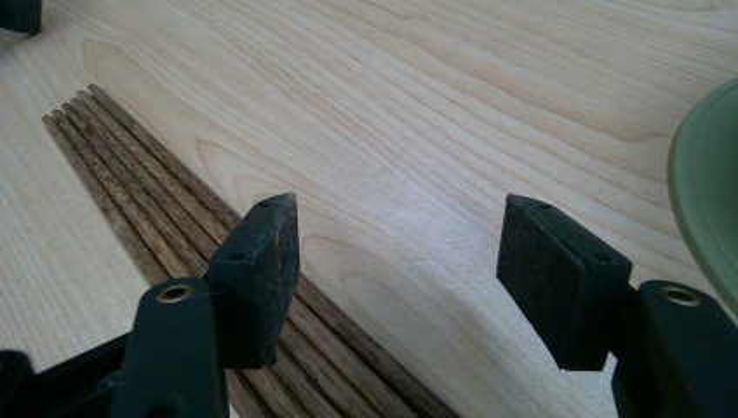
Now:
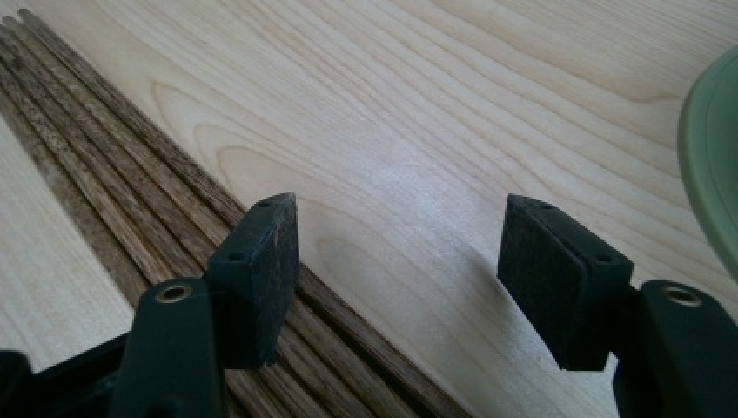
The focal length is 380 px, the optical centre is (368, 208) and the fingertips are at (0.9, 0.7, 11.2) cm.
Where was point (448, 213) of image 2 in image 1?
[456, 248]
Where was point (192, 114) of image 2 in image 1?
[231, 167]
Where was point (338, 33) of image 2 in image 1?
[355, 91]
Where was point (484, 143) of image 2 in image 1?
[488, 184]
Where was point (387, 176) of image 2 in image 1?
[401, 217]
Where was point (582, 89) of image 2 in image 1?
[576, 131]
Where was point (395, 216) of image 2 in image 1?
[409, 253]
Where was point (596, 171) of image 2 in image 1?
[591, 206]
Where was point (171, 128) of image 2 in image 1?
[214, 180]
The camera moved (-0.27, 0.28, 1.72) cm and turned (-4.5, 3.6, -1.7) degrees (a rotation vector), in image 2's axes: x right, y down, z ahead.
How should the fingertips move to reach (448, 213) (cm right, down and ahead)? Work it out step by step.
Same point in image 1: (456, 248)
Lens distortion: small
Corrected for the turn = (456, 248) rotated by (4.5, -3.6, 1.7) degrees = (430, 220)
Parallax in x = 430 − 448 = -18 px
Pixels from centre = 430 − 368 = 62 px
Depth = (focal length × move right − pixels from centre × move ahead) / parallax = (380 × (-0.27) − 62 × 1.72) / (-18) = (-102.6 − 106.64) / (-18) = -209.24 / (-18) = 11.6 cm
Right of the camera = (x − centre x) × depth / focal length = (448 − 368) × 11.6 / 380 = 2.4 cm
Down from the camera = (y − centre y) × depth / focal length = (213 − 208) × 11.6 / 380 = 0.2 cm
Offset = (right, down, depth) − fingertips = (2.4, 0.2, 11.6) − (0.9, 0.7, 11.2) = (1.5, -0.5, 0.4) cm
Between the fingers? maybe
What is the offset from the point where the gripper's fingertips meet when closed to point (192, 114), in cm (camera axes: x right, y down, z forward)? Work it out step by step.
Same point in image 1: (231, 167)
Lens distortion: small
Corrected for the turn = (231, 167) rotated by (4.5, -3.6, 1.7) degrees = (203, 130)
Parallax in y = 130 − 114 = 16 px
Pixels from centre = 130 − 208 = -78 px
Depth = (focal length × move down − pixels from centre × move ahead) / parallax = (380 × 0.28 − (-78) × 1.72) / 16 = (106.4 − (-134.16)) / 16 = 240.56 / 16 = 15.0 cm
Right of the camera = (x − centre x) × depth / focal length = (192 − 368) × 15.0 / 380 = -6.9 cm
Down from the camera = (y − centre y) × depth / focal length = (114 − 208) × 15.0 / 380 = -3.7 cm
Offset = (right, down, depth) − fingertips = (-6.9, -3.7, 15.0) − (0.9, 0.7, 11.2) = (-7.8, -4.4, 3.8) cm
Between the fingers? no
